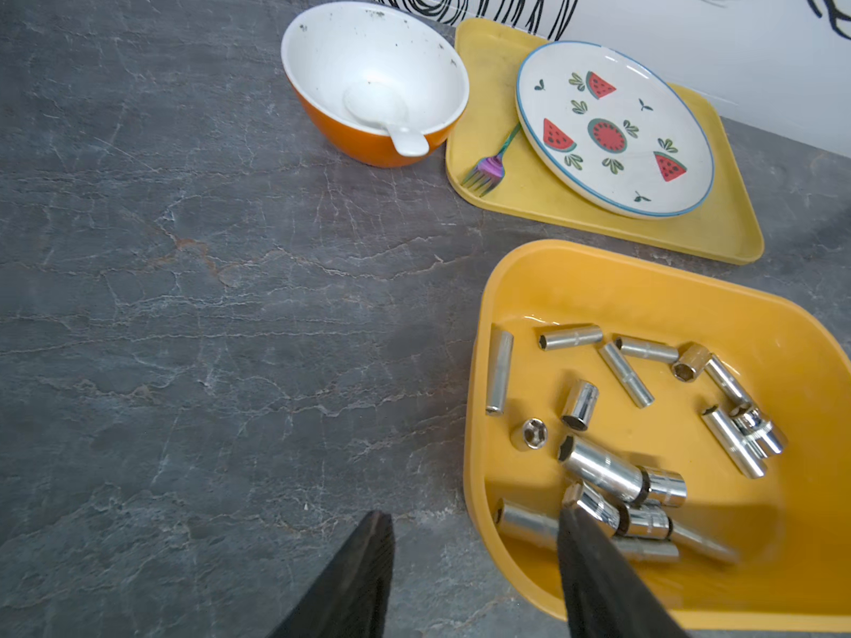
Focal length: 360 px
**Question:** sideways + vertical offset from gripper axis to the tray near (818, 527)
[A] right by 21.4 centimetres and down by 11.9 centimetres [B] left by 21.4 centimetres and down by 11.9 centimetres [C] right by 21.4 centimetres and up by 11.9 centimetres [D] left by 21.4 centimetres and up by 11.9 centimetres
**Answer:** [A]

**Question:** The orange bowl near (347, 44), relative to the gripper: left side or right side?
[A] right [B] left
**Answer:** [B]

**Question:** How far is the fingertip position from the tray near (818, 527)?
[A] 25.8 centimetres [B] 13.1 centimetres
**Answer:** [A]

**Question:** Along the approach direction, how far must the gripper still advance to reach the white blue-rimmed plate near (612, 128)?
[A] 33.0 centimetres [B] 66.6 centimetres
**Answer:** [A]

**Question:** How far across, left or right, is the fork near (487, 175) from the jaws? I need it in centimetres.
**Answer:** right by 1.0 centimetres

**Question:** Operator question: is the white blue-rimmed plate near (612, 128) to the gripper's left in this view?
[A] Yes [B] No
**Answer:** [B]

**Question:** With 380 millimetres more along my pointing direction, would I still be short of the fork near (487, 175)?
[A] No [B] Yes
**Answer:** [A]

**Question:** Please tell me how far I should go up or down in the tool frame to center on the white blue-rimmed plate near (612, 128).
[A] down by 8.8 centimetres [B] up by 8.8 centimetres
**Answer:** [B]

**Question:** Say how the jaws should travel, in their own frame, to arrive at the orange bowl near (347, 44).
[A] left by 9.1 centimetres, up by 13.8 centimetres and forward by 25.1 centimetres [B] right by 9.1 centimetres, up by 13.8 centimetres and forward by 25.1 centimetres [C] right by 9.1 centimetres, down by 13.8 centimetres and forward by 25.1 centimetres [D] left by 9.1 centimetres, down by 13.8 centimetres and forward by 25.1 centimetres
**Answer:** [A]

